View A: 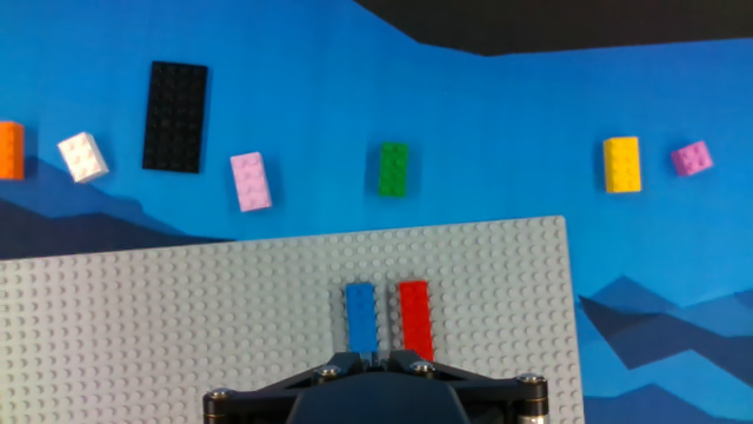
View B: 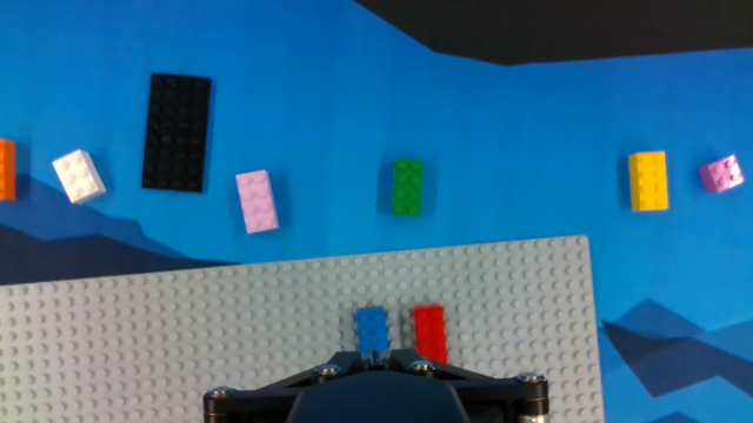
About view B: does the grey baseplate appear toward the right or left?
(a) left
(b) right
a
